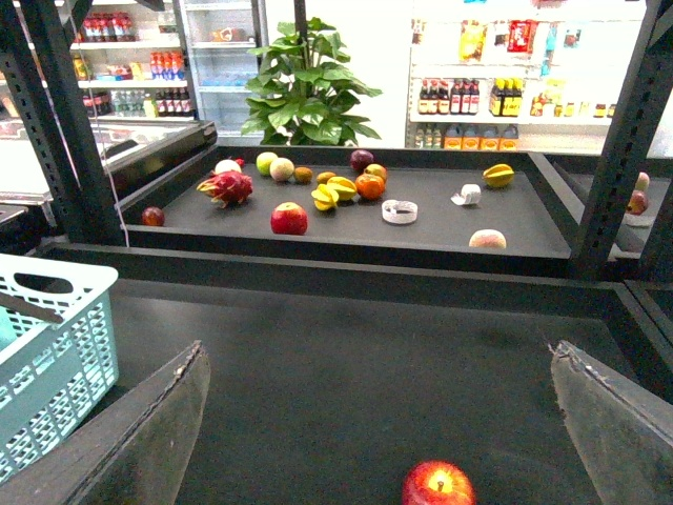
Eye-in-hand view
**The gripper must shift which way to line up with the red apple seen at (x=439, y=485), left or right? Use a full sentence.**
From the hand's current position, the red apple seen at (x=439, y=485) is to the right.

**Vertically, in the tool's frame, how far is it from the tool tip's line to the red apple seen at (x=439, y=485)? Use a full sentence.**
To line the gripper up with the red apple seen at (x=439, y=485) in its own frame, it must move 0.37 metres down.

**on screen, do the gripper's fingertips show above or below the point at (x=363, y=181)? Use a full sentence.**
The gripper's fingertips appear below the point at (x=363, y=181) in the image.

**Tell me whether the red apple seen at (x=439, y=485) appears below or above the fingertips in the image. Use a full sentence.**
In the image, the red apple seen at (x=439, y=485) is below the fingertips.

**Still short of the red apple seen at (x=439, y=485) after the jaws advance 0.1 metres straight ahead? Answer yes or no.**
Yes.

